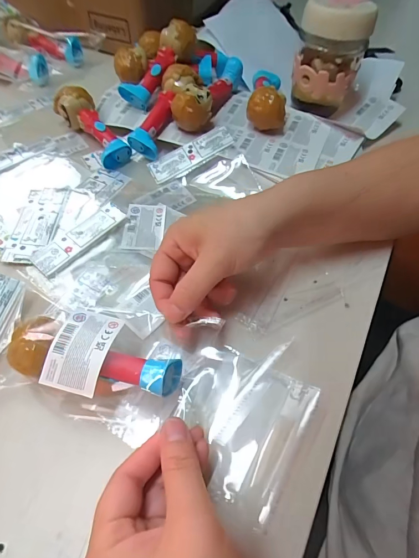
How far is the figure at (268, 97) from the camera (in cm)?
42.7
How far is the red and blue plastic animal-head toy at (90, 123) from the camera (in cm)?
41.1
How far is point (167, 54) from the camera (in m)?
0.421
